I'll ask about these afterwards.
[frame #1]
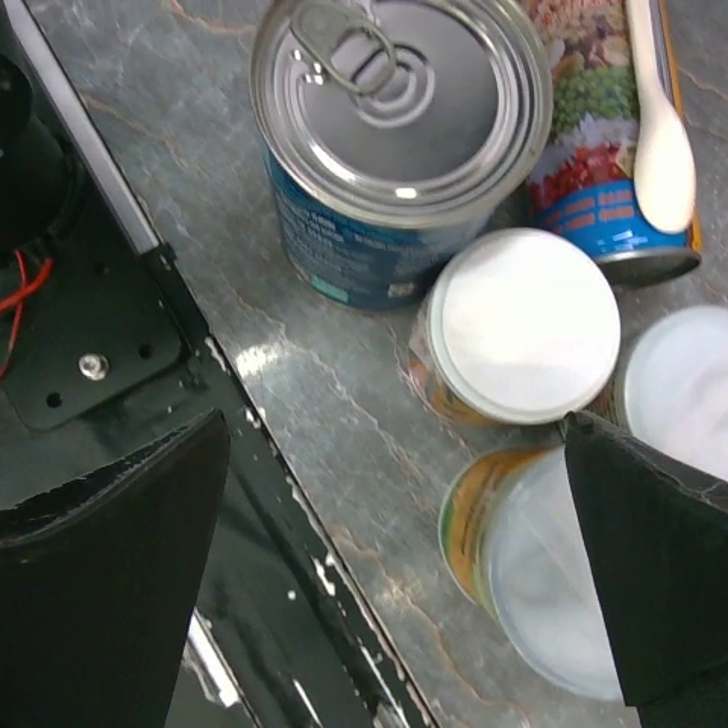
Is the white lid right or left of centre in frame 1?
right
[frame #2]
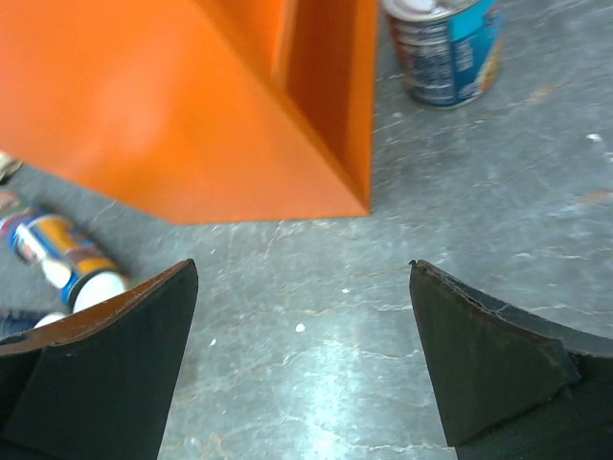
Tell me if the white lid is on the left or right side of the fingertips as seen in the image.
left
